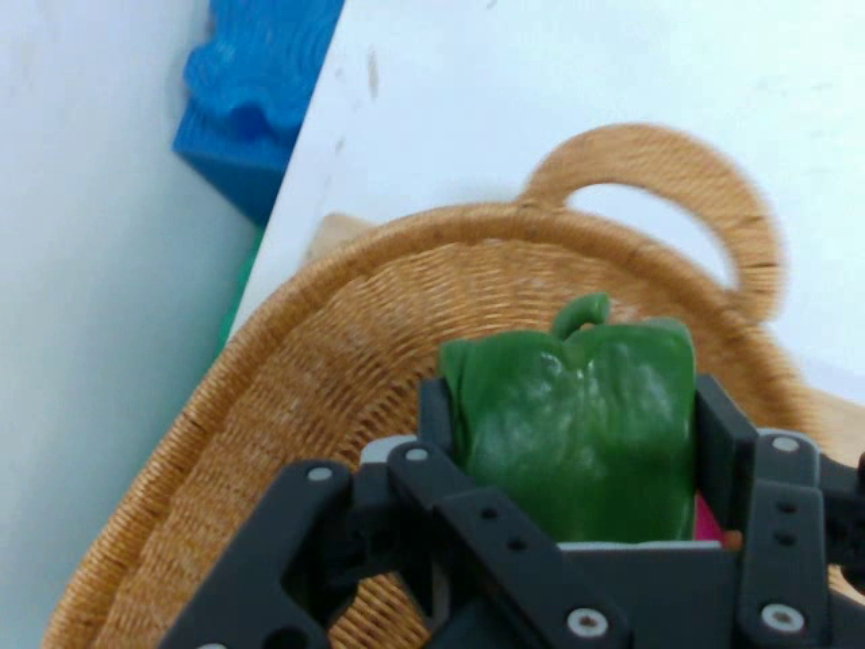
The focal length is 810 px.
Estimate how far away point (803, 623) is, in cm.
9.2
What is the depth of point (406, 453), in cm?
14.8
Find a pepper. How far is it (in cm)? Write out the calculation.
Pixel: (575, 425)
Edge pixels: (454, 422), (693, 415)
Apparent size = √((693 - 454)² + (422 - 415)²) = 239 px
Physical size ≈ 5.0 cm
Distance from the camera = focal length · physical size / apparent size = 810 · 5.0 / 239 = 16.9 cm
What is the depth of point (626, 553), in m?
0.12
